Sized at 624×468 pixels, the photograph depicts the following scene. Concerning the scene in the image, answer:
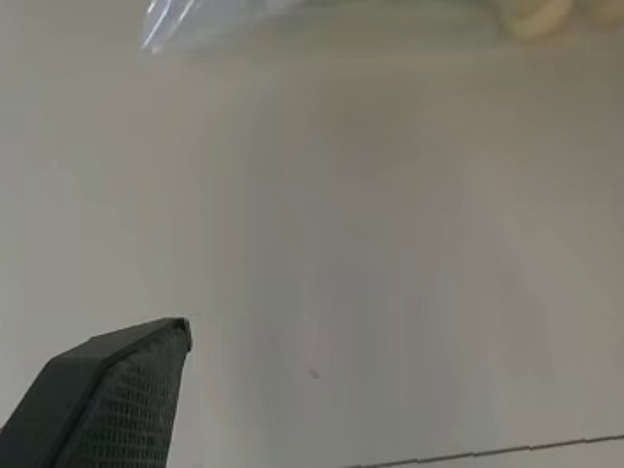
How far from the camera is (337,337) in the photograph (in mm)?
259

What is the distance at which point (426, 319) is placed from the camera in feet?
0.872

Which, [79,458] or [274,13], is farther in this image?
[274,13]

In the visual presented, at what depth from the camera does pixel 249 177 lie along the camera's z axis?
0.290m

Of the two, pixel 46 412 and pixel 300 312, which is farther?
pixel 300 312

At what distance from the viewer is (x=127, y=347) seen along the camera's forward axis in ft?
0.277

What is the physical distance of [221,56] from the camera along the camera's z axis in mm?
319

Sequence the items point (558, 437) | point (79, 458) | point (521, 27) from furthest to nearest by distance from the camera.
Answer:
point (521, 27) > point (558, 437) > point (79, 458)

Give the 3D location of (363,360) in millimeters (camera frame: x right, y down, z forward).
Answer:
(19, 47, 256)

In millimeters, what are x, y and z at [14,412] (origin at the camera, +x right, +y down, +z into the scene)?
(-30, 18, 72)

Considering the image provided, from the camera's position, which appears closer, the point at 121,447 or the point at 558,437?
the point at 121,447

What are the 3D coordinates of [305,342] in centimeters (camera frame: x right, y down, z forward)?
(-0.2, 4.1, 25.7)

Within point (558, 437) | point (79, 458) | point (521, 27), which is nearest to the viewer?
point (79, 458)

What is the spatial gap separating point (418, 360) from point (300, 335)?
45mm

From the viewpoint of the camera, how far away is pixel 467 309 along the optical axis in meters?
0.269

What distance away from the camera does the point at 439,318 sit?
26.7 cm

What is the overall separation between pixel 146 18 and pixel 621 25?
22.7 centimetres

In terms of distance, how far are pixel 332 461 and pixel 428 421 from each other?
0.125ft

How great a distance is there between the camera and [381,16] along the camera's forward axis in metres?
0.337

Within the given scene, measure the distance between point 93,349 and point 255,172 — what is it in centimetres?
20.9

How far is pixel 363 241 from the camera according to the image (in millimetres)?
280

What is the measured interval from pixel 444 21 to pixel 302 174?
11.3 centimetres

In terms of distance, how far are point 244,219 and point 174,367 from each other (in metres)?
0.183
